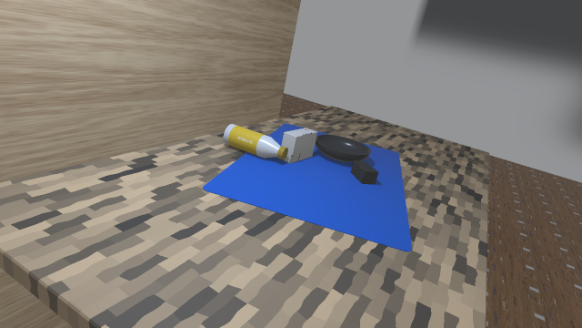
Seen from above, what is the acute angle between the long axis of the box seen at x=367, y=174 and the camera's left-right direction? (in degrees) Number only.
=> 74
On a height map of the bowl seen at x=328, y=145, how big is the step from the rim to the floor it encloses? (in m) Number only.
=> 0.03
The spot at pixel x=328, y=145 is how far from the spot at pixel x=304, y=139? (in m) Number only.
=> 0.17
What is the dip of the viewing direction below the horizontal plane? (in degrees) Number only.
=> 21
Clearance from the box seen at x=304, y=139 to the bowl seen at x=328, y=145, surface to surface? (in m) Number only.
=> 0.01
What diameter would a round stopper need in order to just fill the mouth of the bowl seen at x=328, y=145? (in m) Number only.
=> 0.15
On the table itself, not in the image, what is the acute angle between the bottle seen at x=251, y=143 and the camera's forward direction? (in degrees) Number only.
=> 68
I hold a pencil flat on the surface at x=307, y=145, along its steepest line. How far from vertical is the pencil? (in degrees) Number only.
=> 0
